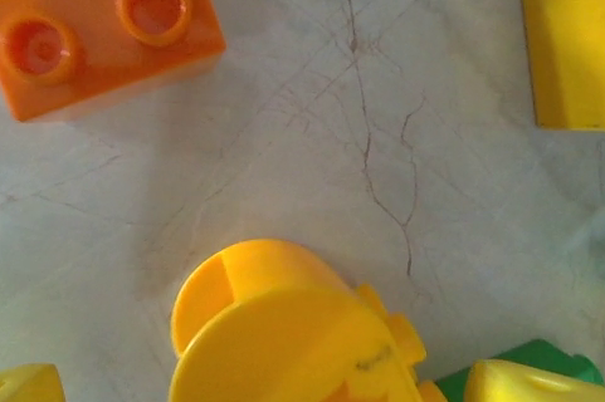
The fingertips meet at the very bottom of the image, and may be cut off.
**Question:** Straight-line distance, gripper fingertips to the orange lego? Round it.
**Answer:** approximately 3 inches

